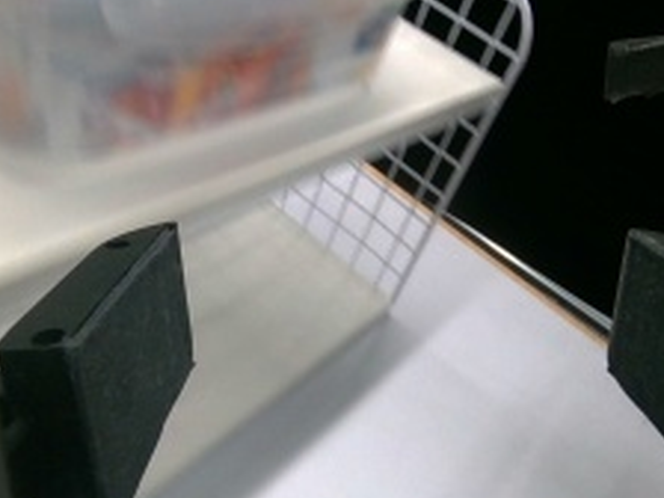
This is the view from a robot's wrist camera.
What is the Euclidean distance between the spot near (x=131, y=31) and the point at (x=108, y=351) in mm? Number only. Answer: 123
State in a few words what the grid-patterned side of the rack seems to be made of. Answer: White-coated metal wire
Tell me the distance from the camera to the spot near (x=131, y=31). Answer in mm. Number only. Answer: 179
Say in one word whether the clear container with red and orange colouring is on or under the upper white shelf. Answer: On
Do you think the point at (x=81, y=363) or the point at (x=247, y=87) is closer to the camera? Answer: point at (x=81, y=363)
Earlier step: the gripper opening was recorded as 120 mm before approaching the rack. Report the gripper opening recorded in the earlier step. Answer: 120 mm
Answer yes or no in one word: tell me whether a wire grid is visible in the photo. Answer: Yes
